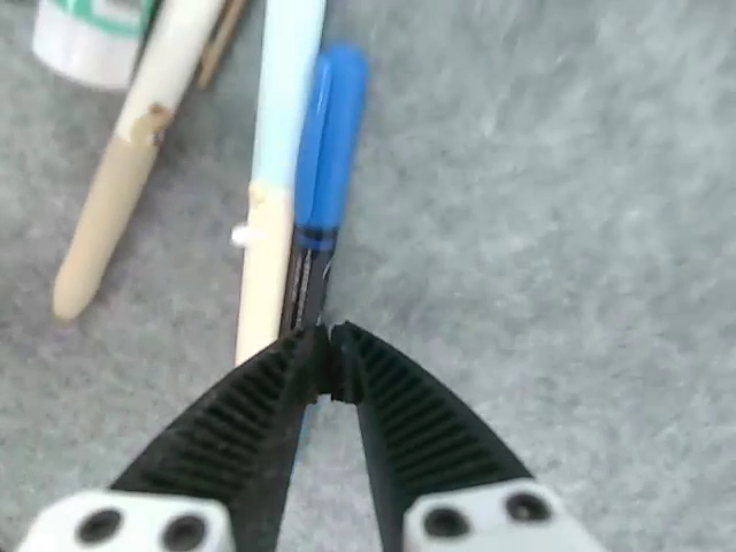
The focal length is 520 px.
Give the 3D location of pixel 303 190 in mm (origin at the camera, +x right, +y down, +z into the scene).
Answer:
(-14, -20, 130)

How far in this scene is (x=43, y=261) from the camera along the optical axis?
15.2cm

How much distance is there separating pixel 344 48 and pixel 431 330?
0.082 metres

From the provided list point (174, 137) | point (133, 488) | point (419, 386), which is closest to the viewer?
point (133, 488)

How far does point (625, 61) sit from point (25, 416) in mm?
214

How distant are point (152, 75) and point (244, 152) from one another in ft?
0.087

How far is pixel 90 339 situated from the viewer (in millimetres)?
166

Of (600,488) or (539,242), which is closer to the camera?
(539,242)

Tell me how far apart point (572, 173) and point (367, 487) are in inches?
5.17

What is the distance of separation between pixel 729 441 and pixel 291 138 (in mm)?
168

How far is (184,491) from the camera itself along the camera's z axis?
0.082 metres

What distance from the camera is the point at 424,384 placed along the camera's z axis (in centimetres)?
10.8

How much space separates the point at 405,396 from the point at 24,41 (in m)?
0.119

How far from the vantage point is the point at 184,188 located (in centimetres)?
13.8

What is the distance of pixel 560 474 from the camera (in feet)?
0.599

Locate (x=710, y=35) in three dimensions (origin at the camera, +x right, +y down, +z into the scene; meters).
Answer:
(0.075, -0.050, 0.112)

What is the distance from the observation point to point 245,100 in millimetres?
125

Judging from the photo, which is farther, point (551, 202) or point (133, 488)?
point (551, 202)

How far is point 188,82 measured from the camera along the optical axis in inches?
4.83

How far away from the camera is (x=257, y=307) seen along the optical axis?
0.148 meters

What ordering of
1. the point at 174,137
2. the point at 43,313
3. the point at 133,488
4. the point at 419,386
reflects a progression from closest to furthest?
1. the point at 133,488
2. the point at 419,386
3. the point at 174,137
4. the point at 43,313

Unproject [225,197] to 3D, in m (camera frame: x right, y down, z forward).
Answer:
(-0.036, -0.019, 0.138)
